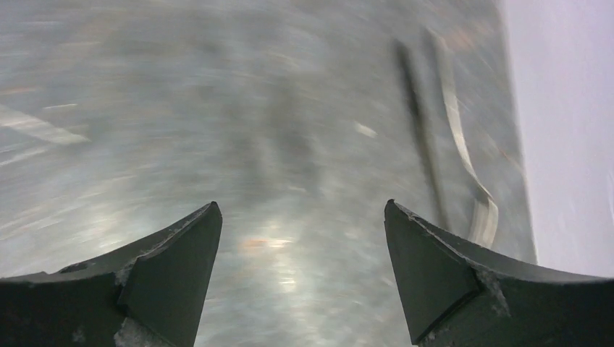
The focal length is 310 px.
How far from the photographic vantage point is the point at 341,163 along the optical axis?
24.6 cm

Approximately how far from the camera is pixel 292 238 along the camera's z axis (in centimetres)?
24.2

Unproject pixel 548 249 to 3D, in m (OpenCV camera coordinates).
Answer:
(0.250, 0.077, 0.318)

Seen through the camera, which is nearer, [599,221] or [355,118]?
[355,118]

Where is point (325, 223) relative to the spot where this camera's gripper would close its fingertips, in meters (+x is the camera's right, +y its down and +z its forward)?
(0.017, 0.022, 0.098)

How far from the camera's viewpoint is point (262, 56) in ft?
0.733

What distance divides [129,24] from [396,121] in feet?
0.665

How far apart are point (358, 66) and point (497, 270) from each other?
7.89 inches

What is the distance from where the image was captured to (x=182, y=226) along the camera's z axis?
109 millimetres

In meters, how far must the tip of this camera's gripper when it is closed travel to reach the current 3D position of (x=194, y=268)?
0.056

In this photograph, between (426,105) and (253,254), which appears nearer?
(253,254)

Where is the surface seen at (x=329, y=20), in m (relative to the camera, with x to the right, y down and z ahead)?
(0.018, -0.115, 0.233)

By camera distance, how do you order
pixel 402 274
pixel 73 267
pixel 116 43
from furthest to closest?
pixel 116 43 → pixel 402 274 → pixel 73 267

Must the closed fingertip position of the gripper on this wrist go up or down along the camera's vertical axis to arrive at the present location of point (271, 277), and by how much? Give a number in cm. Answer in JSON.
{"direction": "down", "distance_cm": 6.3}

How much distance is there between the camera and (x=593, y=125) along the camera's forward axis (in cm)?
26.4

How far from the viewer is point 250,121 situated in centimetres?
22.6

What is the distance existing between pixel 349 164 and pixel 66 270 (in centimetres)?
19.9

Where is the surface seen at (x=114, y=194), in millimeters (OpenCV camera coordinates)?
(-129, 14, 209)

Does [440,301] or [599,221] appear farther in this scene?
[599,221]

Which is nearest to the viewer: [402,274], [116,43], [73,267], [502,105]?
[73,267]

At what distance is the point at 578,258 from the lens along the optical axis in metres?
0.316

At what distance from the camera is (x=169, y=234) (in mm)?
101

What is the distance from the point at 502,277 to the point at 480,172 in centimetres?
24.7

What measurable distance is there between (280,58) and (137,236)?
161 millimetres

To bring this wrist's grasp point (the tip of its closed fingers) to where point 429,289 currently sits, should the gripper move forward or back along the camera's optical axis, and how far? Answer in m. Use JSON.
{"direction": "back", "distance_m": 0.053}

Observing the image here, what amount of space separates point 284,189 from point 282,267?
0.061 meters

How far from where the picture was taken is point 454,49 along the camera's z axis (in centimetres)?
26.0
